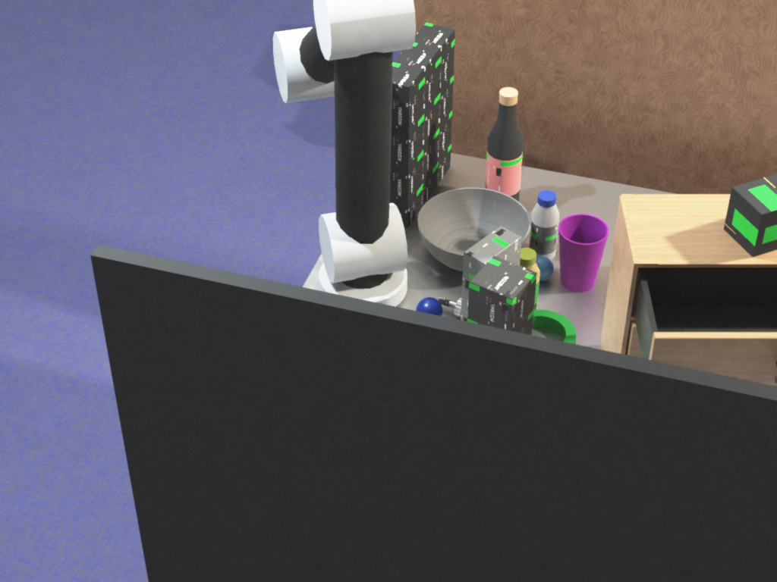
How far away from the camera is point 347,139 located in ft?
6.64

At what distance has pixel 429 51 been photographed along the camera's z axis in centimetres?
229.4

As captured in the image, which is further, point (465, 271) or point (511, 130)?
point (511, 130)

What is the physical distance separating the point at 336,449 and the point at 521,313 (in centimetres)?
49.9

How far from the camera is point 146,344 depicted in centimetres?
160.0

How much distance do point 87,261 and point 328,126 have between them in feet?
2.88

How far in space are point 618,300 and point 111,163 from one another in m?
2.33

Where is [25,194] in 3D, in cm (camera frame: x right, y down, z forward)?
(-100.8, -26.9, 389.3)

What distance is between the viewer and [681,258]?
1877 mm

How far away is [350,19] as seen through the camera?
73.38 inches

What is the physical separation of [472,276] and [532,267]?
0.409 ft

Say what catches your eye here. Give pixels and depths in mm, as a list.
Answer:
- box [421,119]: 2312 mm
- bowl [468,221]: 2379 mm

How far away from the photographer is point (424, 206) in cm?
232.5

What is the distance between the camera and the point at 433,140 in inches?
94.58

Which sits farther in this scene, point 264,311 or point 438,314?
point 438,314

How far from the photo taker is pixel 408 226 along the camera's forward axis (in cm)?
240.1

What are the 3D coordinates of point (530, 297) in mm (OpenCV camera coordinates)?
(204, 9, 2022)

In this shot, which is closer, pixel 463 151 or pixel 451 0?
pixel 451 0
